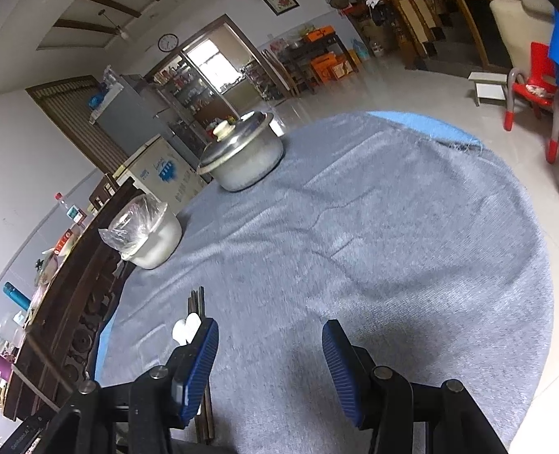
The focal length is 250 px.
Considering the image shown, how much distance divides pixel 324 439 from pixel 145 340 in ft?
1.210

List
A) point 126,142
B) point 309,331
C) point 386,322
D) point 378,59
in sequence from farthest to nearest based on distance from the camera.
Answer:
point 378,59 > point 126,142 > point 309,331 > point 386,322

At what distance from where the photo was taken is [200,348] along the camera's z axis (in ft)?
0.292

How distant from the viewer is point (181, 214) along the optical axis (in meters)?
0.740

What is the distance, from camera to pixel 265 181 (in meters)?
0.531

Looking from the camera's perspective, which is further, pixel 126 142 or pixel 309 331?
pixel 126 142

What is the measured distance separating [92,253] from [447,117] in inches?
79.92

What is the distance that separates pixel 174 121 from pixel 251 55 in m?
2.213

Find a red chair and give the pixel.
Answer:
(534, 87)

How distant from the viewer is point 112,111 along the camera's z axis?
2.305 m

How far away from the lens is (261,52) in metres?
3.741

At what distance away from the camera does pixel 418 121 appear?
0.375 meters

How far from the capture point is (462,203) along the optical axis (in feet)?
0.738

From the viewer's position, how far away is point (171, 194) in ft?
6.432

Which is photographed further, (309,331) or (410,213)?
(410,213)

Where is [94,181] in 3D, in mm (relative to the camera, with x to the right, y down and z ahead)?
(-1800, -509, 1986)

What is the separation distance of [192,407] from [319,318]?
0.186 meters

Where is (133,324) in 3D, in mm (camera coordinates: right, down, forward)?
(-312, 200, 446)
